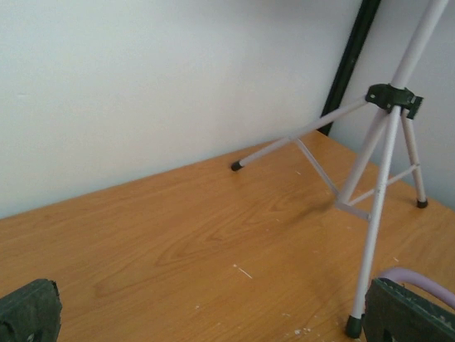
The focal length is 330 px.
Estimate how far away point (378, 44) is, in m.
0.760
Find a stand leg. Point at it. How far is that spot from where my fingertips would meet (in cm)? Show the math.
Where the fingertips would meet: at (210, 299), depth ≈ 9.5 cm
Stand leg: at (353, 329), depth ≈ 41.0 cm
Forward = object depth - fingertip depth = 41.0 - 9.5 = 31.5 cm
Right of the fingertips ≈ 18.7 cm
Down from the fingertips ≈ 15.5 cm
Distance = sqrt(forward^2 + right^2 + down^2) = sqrt(31.5^2 + 18.7^2 + 15.5^2) = 39.8 cm
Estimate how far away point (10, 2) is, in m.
0.373
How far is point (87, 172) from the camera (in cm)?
56.0
